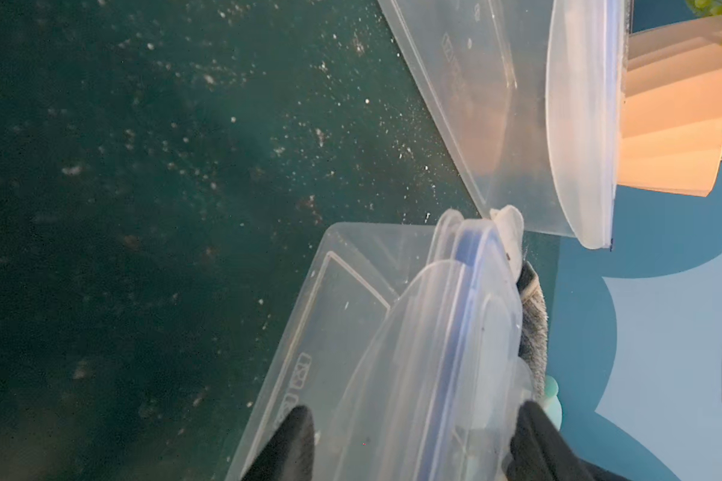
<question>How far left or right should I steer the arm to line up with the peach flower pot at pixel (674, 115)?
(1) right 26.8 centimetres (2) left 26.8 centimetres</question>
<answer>1</answer>
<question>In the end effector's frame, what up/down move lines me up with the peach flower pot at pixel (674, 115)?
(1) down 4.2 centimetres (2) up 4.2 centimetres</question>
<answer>1</answer>
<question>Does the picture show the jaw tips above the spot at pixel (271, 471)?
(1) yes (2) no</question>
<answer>1</answer>
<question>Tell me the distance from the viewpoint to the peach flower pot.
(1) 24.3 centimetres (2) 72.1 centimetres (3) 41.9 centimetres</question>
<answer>3</answer>
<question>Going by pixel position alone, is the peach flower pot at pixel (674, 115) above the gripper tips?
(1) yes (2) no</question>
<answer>1</answer>
